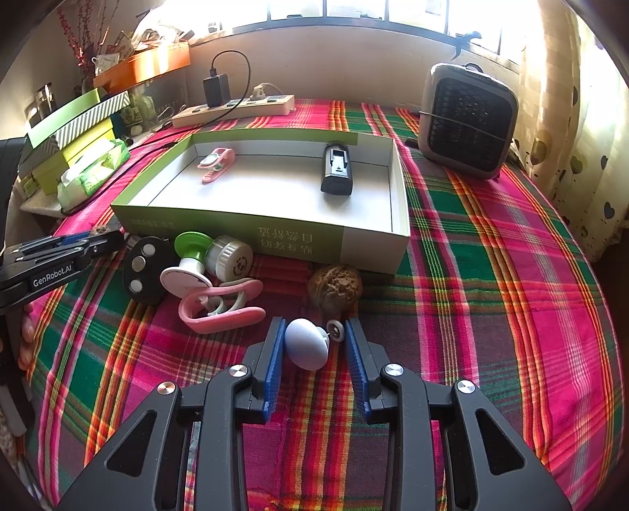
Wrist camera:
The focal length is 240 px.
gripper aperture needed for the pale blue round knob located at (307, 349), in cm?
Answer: 2.2 cm
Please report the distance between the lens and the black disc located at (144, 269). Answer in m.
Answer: 0.127 m
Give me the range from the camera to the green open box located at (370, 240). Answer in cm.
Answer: 13.3 cm
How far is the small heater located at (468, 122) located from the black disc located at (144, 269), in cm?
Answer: 32.6 cm
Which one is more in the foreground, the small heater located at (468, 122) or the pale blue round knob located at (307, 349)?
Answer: the pale blue round knob
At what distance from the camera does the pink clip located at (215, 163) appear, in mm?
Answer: 215 mm
